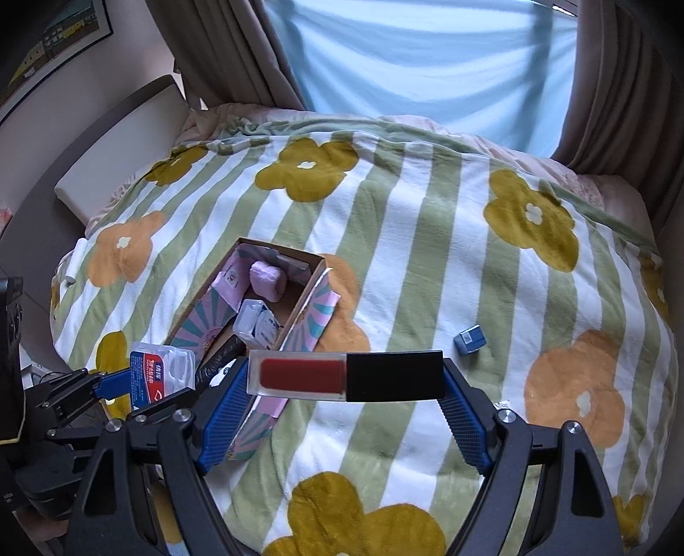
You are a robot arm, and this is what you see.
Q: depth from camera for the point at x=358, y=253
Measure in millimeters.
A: The depth is 475 millimetres.
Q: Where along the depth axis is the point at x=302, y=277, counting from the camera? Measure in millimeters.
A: I'd estimate 426 millimetres.
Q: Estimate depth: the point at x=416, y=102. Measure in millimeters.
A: The depth is 756 millimetres.
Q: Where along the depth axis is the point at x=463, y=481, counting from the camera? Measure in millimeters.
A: 269 millimetres.
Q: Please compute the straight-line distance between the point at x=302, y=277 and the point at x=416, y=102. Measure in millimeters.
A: Around 834 millimetres, point to point.
